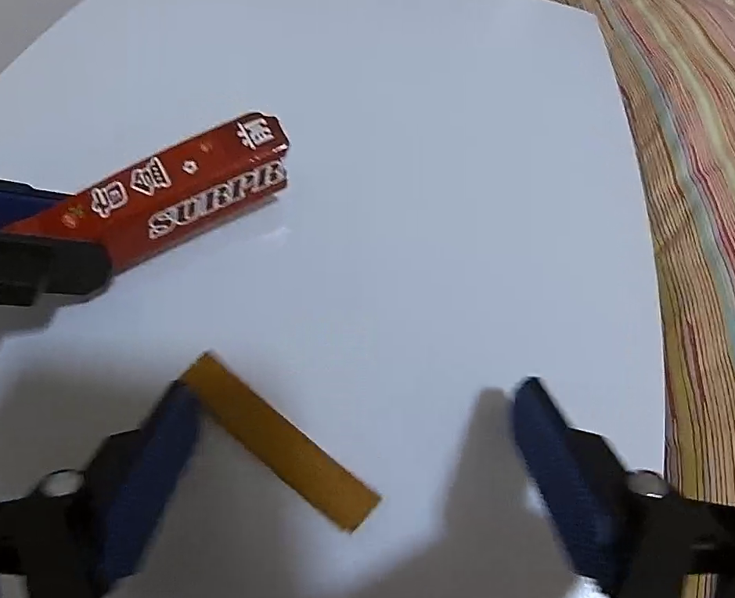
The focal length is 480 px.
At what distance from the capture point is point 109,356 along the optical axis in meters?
0.125

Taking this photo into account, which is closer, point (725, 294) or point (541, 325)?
point (541, 325)

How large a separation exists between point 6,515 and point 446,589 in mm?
95

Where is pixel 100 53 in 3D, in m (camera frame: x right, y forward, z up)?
(-0.142, 0.204, 0.128)

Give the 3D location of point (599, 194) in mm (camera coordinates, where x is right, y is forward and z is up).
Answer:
(88, 164, 38)

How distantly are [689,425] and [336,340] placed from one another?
0.270m

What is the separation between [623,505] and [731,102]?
0.502m

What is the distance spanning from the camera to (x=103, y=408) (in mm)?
117

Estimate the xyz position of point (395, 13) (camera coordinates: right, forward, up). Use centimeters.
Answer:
(1.6, 22.3, 14.9)

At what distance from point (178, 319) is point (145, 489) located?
0.064m

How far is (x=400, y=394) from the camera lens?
12.5 centimetres

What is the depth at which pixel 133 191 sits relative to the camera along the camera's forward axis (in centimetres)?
12.1

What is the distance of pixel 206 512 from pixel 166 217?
8.1 cm

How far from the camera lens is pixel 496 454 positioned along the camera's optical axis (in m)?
0.118

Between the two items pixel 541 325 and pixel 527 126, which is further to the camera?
pixel 527 126

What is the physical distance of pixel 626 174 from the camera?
17.1 centimetres

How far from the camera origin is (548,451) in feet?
0.300

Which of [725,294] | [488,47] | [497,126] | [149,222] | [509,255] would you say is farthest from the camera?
[725,294]

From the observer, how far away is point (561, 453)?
0.279 feet

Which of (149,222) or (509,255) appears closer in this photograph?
(149,222)

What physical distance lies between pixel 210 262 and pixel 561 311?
109 mm

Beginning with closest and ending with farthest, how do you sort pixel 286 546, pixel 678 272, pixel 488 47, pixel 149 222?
pixel 286 546 < pixel 149 222 < pixel 488 47 < pixel 678 272

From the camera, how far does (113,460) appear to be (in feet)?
0.250
